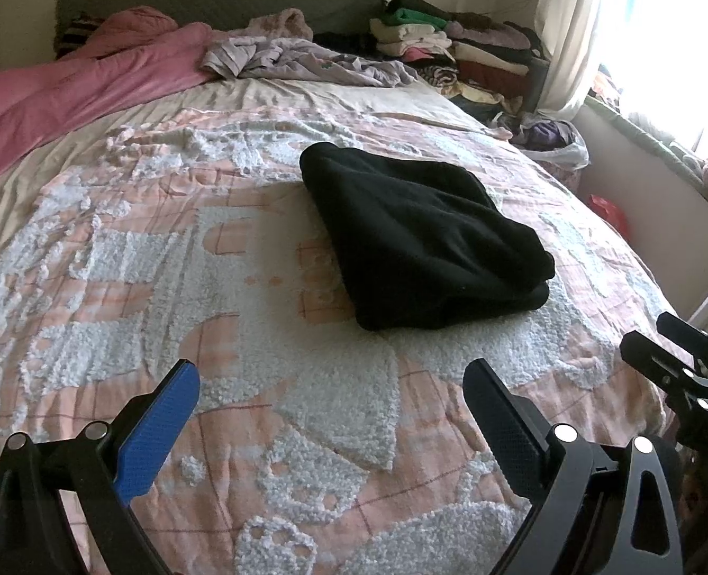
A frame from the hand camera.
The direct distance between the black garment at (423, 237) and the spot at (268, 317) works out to 13 cm.
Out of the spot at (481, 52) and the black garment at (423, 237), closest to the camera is the black garment at (423, 237).
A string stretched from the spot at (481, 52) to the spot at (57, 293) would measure 197 cm.
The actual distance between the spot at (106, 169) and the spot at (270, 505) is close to 48 cm.
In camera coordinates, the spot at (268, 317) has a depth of 24 cm.
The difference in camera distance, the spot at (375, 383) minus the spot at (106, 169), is -14 cm.
